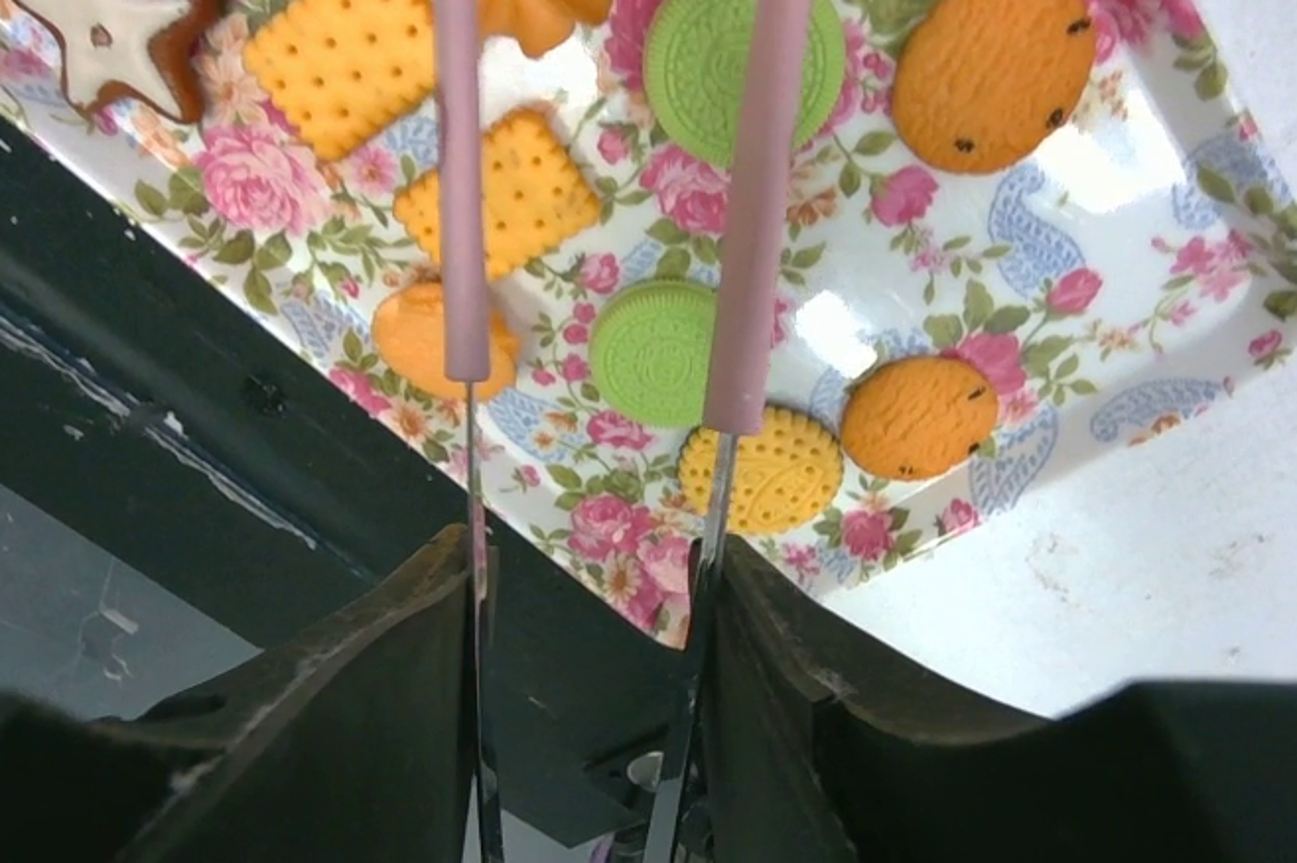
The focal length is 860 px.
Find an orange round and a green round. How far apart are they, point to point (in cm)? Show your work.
Orange round: pixel (917, 422), depth ≈ 24.0 cm
Green round: pixel (651, 337), depth ≈ 23.2 cm
Gap across the image ≈ 7.9 cm
Depth gap = 24.0 - 23.2 = 0.8 cm
Total distance = sqrt(gap across the image^2 + depth gap^2) = sqrt(7.9^2 + 0.8^2) = 7.9 cm
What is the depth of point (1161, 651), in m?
0.30
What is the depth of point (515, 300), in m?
0.24
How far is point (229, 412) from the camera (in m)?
0.28
